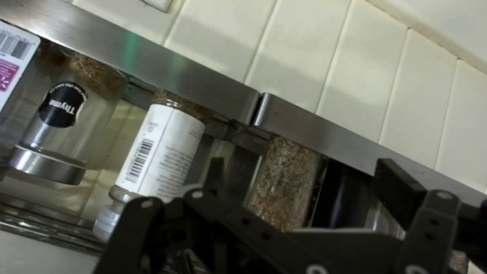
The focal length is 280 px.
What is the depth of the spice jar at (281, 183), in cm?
19.6
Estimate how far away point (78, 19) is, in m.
0.159
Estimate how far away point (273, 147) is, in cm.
19.8
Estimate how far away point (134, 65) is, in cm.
16.5
